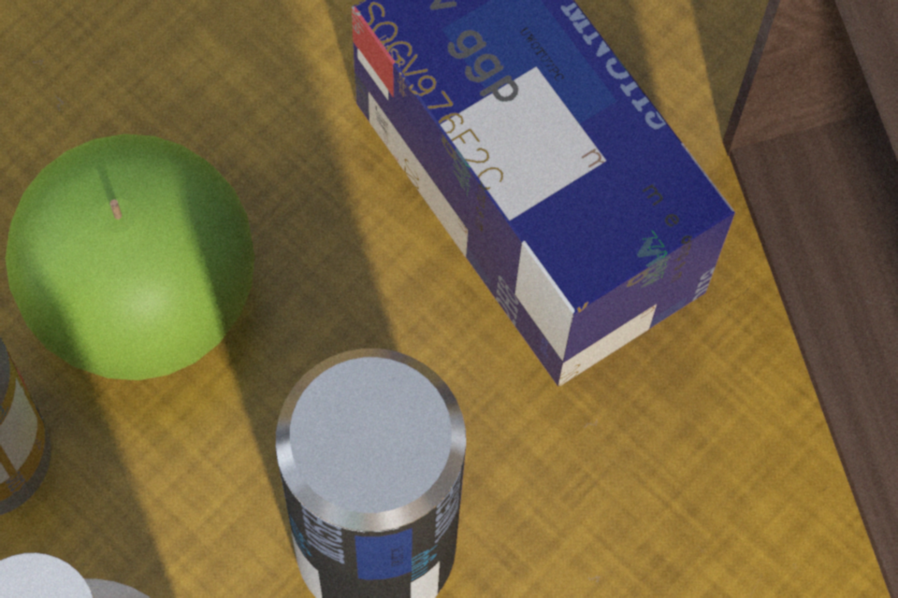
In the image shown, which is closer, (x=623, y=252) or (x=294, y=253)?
(x=623, y=252)

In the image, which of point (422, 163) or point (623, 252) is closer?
point (623, 252)

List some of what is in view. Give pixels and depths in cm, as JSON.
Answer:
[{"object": "box", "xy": [542, 166], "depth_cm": 72.6}]

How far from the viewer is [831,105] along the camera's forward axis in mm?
795

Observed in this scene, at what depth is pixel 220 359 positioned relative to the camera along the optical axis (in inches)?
30.83

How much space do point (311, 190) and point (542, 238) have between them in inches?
4.64

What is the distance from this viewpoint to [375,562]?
26.28 inches

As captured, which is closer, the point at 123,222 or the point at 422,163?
the point at 123,222

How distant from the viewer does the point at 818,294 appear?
78.9 centimetres

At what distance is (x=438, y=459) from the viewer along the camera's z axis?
0.634 m

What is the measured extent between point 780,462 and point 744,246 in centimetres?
7.9

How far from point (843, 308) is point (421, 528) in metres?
0.211

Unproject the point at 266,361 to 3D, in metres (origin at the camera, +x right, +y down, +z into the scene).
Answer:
(-0.062, 0.021, 0.783)

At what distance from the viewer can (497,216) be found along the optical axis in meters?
0.727

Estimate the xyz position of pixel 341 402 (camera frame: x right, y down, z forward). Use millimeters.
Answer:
(-30, 29, 639)

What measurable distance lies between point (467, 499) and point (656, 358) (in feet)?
0.269

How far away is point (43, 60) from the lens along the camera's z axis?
2.689 feet

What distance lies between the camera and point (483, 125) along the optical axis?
730mm
